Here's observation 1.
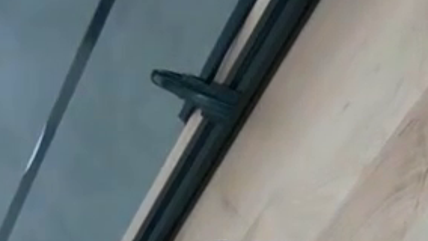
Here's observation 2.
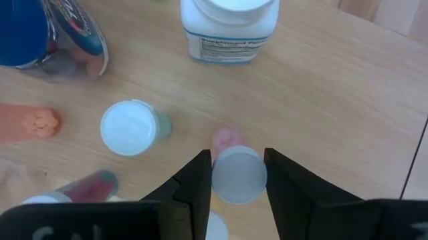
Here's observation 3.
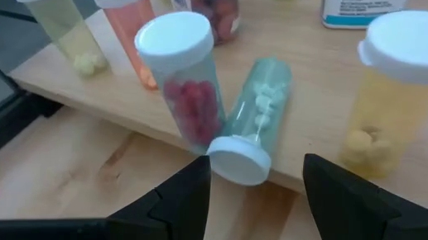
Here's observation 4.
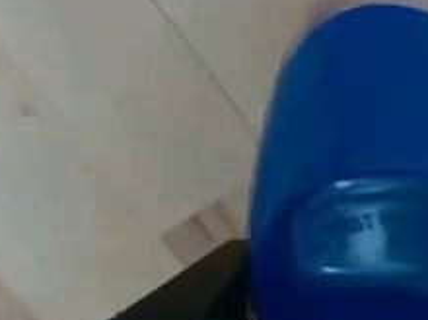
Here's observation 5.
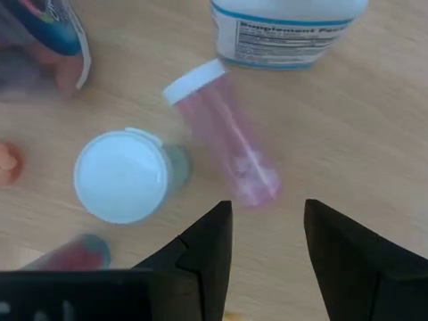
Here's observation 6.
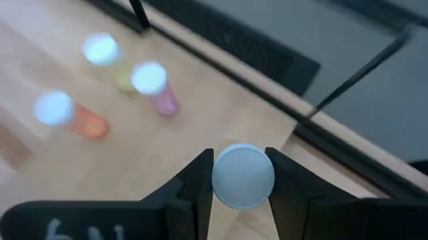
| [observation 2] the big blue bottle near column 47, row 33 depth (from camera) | 0.1 metres. |
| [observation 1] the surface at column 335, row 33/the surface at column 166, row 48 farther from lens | The surface at column 166, row 48. |
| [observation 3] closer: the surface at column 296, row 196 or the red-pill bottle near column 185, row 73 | The red-pill bottle near column 185, row 73. |
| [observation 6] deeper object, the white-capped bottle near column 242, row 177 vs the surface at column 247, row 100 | The surface at column 247, row 100. |
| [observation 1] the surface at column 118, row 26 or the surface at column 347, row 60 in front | The surface at column 347, row 60. |
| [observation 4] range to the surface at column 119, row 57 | 0.2 metres. |
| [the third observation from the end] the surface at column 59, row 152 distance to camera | 0.2 metres. |
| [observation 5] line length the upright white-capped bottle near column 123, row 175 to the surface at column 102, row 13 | 0.1 metres. |
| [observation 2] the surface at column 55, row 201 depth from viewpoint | 0.1 metres. |
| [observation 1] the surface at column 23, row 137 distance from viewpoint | 2.3 metres. |
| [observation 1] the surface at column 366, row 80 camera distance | 0.3 metres. |
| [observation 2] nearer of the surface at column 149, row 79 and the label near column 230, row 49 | The label near column 230, row 49. |
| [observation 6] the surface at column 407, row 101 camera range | 1.2 metres. |
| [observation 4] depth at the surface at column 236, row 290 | 0.1 metres. |
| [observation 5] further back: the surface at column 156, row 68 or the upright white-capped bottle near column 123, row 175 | The surface at column 156, row 68. |
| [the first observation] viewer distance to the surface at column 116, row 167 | 1.8 metres. |
